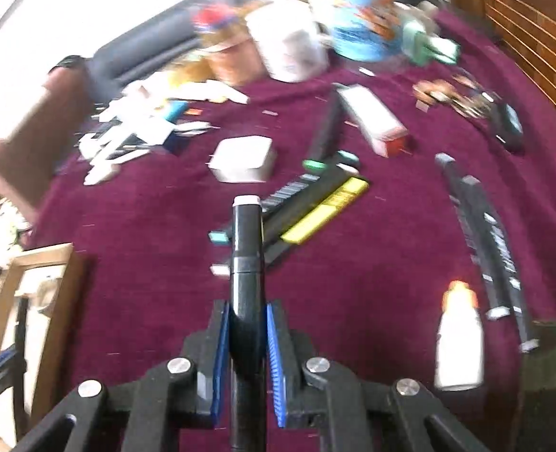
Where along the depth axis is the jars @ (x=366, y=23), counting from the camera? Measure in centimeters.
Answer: 29
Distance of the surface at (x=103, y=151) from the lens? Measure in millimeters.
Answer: 476
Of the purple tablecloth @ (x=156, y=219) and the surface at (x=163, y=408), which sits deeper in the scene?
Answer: purple tablecloth @ (x=156, y=219)
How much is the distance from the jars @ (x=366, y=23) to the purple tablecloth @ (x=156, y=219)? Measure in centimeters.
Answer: 35
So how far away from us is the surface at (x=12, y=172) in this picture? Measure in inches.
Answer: 38
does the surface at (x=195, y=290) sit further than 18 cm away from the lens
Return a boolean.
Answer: true
